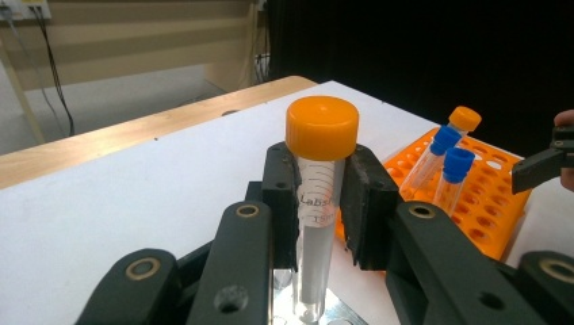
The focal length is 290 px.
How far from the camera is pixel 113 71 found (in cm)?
139.5

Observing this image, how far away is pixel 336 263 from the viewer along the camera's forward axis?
26.0 centimetres

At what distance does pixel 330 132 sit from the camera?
3.06 inches

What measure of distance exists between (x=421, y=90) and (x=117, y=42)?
52.72 inches

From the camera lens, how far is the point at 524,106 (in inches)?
34.20

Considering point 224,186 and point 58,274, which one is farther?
point 224,186

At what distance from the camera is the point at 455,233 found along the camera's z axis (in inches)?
2.54

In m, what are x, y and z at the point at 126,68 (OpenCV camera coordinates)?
(-0.781, -0.459, 1.431)

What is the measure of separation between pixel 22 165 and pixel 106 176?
12.0 centimetres

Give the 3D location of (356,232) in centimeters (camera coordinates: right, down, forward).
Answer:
(2.1, 2.0, 8.5)

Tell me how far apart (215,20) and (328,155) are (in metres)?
1.750

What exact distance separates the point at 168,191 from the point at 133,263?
26.8 cm

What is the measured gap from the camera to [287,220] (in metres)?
0.080

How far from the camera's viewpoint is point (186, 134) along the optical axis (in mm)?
406

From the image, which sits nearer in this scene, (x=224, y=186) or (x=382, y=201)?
(x=382, y=201)

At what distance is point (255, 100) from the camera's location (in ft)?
1.829

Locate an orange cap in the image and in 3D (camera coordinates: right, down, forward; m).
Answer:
[322, 130], at (0.010, -0.008, 0.077)

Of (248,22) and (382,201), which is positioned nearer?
(382,201)
